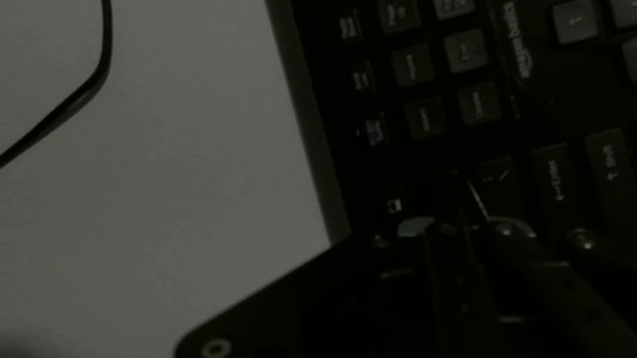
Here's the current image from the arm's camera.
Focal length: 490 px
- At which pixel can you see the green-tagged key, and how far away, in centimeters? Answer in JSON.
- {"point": null, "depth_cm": null}
- Locate a backslash key with one point. Answer in JSON.
- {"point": [500, 182]}
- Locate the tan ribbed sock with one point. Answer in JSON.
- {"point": null}
